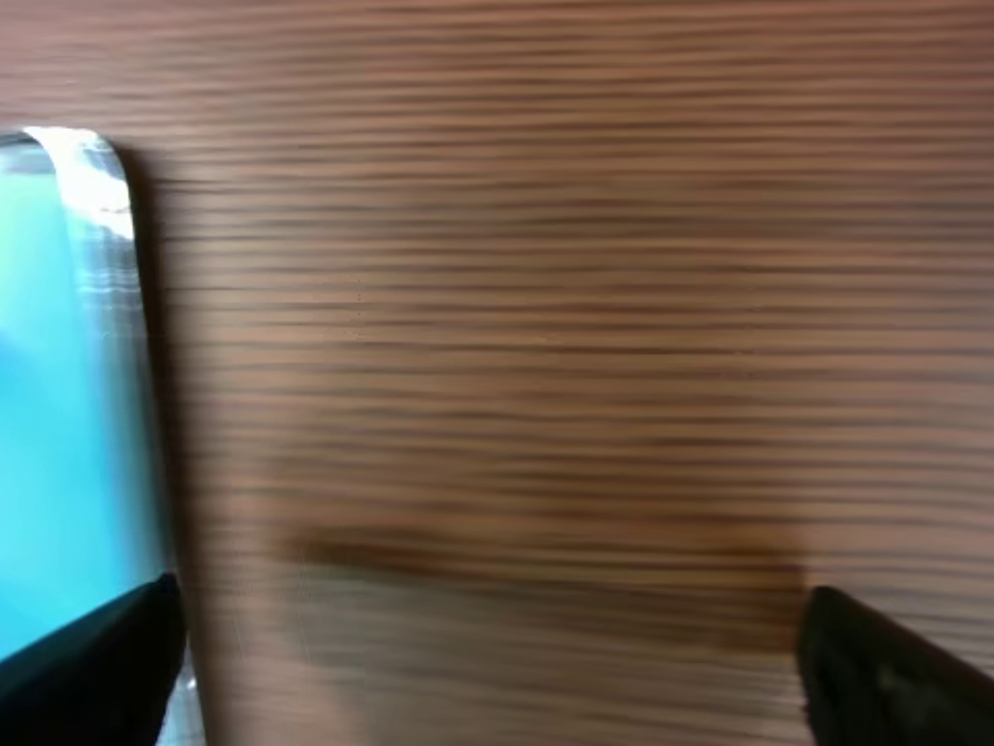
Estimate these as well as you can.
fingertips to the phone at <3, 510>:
3.2 in
